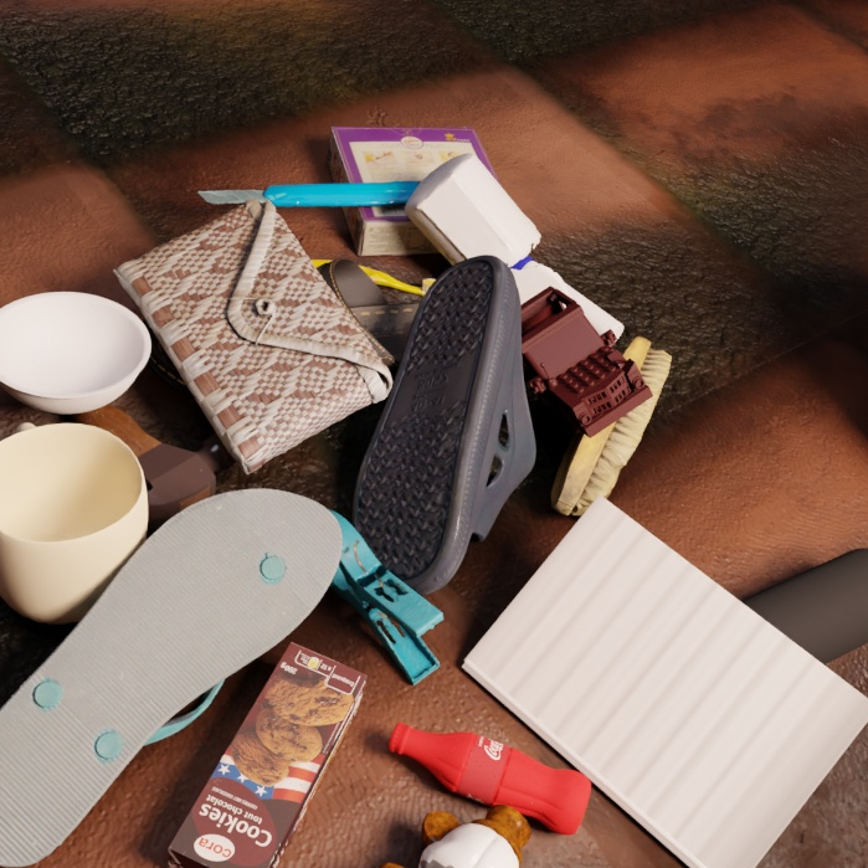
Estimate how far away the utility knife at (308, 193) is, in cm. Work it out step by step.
Edges: (202, 198), (412, 192)
Real size across the line of sight ≈ 17.9 cm
Size in the image = √((412 − 202)² + (198 − 192)²) = 210 px
Focal length ≈ 1140 px
Distance from the camera = focal length × real size / size in the image = 1140 × 17.9 / 210 = 97.2 cm
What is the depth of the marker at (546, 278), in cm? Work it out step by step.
Edges: (511, 272), (623, 332)
Real size across the line of sight ≈ 11.1 cm
Size in the image = √((623 − 511)² + (332 − 272)²) = 127 px
Distance from the camera = focal length × real size / size in the image = 1140 × 11.1 / 127 = 99.6 cm
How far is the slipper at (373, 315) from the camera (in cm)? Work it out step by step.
Edges: (153, 348), (410, 325)
Real size across the line of sight ≈ 19.7 cm
Size in the image = √((410 − 153)² + (348 − 325)²) = 258 px
Distance from the camera = focal length × real size / size in the image = 1140 × 19.7 / 258 = 87.0 cm
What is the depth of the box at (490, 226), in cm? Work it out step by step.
Edges: (431, 172), (534, 294)
Real size across the line of sight ≈ 13.5 cm
Size in the image = √((534 − 431)² + (294 − 172)²) = 160 px
Distance from the camera = focal length × real size / size in the image = 1140 × 13.5 / 160 = 96.2 cm
